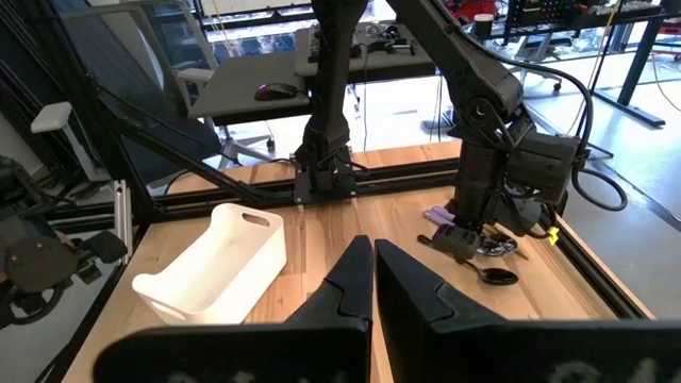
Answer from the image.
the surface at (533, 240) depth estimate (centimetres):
57
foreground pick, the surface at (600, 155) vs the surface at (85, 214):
surface at (85, 214)
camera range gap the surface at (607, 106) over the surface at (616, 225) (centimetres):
112
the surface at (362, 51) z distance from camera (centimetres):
103
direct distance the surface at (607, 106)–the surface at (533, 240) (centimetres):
313
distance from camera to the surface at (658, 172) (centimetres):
212
